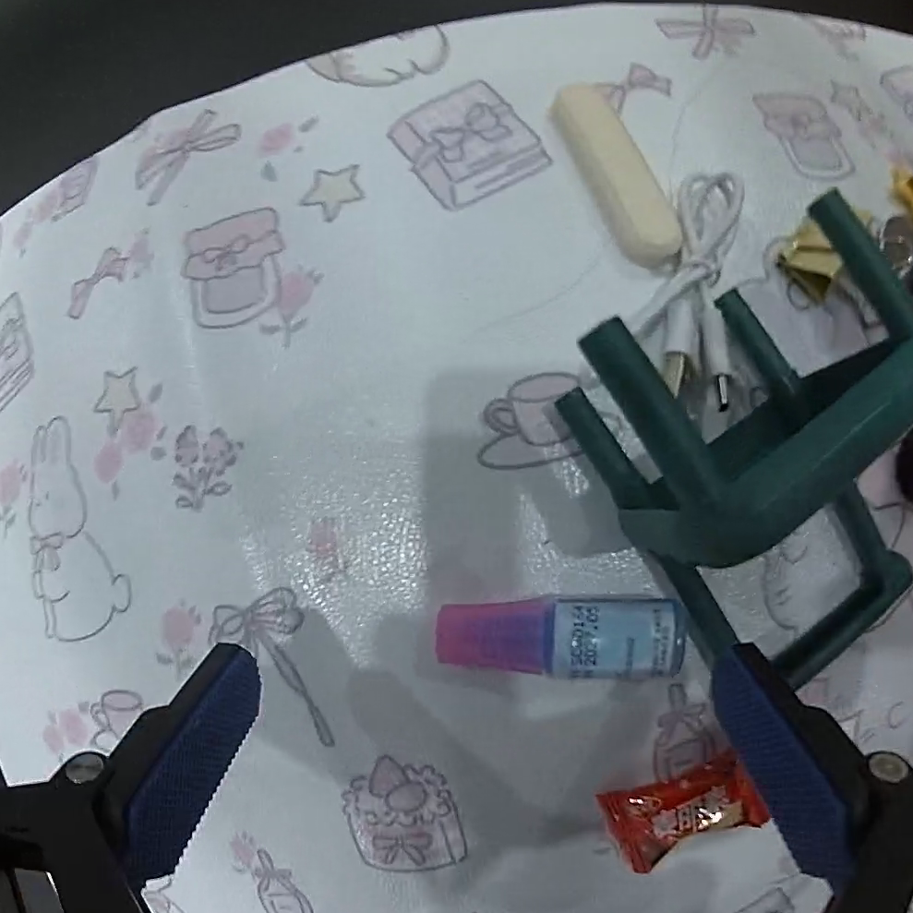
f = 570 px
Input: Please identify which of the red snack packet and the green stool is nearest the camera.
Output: green stool
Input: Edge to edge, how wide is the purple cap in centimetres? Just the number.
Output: 1.5
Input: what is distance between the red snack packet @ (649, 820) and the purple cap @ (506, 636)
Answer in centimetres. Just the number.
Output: 6.4
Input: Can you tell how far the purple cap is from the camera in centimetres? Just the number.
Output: 12.4
